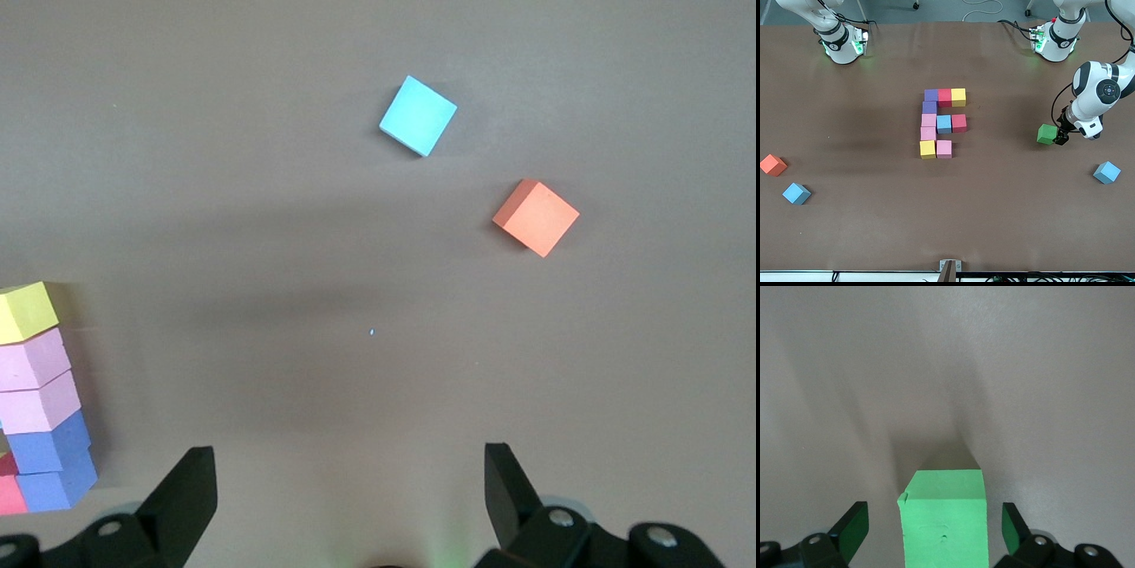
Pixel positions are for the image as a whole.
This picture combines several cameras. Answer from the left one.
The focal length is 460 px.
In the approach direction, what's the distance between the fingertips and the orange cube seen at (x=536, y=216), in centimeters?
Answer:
about 35 cm
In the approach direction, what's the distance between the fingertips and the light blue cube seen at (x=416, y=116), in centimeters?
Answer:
about 33 cm
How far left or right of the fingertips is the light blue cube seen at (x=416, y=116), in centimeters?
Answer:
5 cm right
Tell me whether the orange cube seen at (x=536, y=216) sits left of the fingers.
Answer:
no
